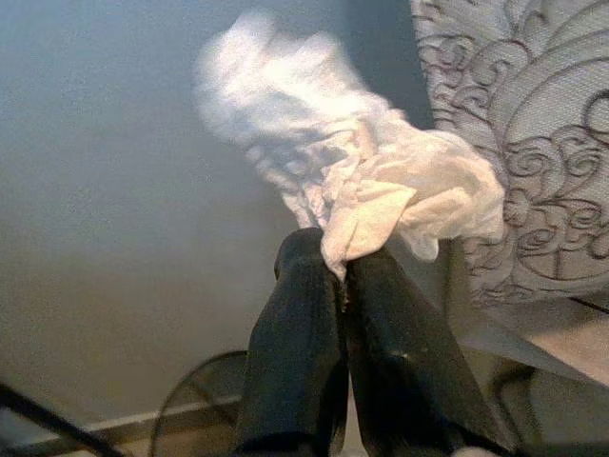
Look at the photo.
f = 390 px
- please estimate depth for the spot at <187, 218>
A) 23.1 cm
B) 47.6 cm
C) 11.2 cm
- B
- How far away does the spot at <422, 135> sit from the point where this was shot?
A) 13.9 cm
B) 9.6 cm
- B
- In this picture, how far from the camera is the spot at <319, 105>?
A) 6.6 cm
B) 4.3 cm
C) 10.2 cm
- C
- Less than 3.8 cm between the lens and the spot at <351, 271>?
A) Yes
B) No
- B
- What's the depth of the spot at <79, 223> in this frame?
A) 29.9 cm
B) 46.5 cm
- B
